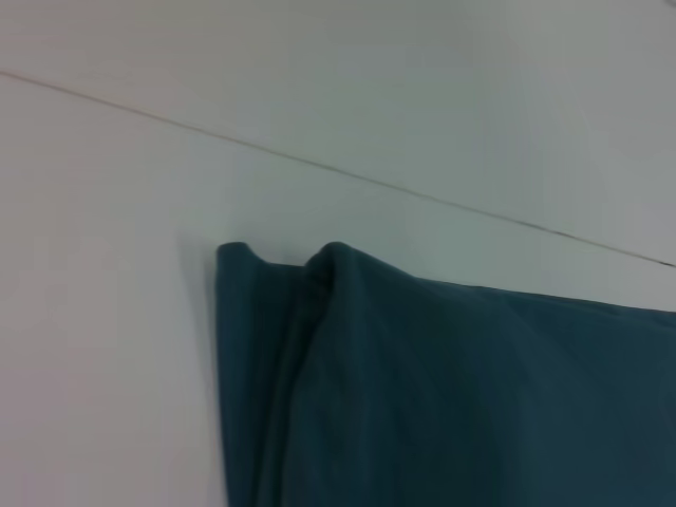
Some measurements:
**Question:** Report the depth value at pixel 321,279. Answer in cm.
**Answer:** 28.8 cm

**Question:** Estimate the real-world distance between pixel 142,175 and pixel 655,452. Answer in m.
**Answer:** 0.299 m

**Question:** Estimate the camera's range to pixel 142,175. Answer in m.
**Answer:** 0.287 m

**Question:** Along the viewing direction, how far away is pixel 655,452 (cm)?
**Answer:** 34.7 cm

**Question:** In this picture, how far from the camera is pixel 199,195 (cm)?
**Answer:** 29.7 cm

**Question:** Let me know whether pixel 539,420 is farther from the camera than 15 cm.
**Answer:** yes

